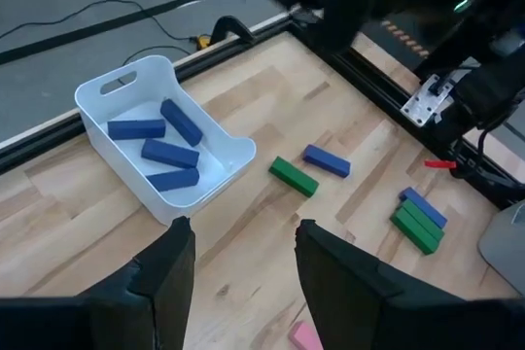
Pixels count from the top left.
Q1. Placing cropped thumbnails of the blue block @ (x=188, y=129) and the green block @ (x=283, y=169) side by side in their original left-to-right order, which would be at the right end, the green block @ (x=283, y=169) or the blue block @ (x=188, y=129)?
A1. the green block

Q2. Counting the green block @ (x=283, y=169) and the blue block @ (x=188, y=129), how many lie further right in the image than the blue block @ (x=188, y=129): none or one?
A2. one

